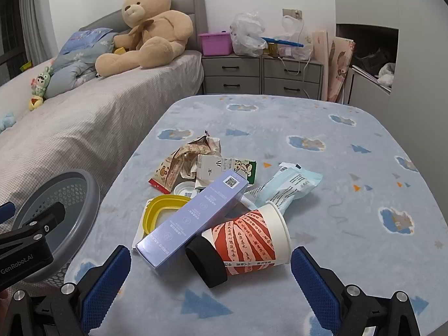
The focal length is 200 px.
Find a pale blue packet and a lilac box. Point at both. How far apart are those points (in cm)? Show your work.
Pale blue packet: pixel (289, 185), depth ≈ 24.7 cm
Lilac box: pixel (193, 218), depth ≈ 20.5 cm
Difference across the image ≈ 12.5 cm
Depth difference = 24.7 − 20.5 = 4.2 cm
Total distance = √(difference across the image² + depth difference²) = √(12.5² + 4.2²) = 13.2 cm
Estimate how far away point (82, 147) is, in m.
0.497
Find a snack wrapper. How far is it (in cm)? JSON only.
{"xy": [178, 162], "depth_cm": 30.8}
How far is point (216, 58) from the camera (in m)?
1.268
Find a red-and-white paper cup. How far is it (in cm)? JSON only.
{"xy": [245, 241], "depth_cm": 18.1}
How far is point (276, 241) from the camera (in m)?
0.175
